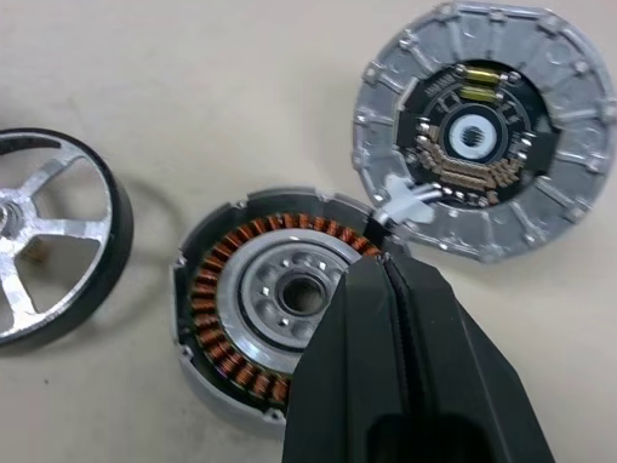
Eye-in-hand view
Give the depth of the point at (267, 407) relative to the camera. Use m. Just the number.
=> 0.150
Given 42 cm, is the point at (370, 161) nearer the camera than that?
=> Yep.
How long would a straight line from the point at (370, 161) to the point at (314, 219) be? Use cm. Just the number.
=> 3.3
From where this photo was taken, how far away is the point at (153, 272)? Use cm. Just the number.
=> 20.2
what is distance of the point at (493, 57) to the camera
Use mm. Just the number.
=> 157
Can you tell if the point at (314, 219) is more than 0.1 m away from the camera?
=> Yep.
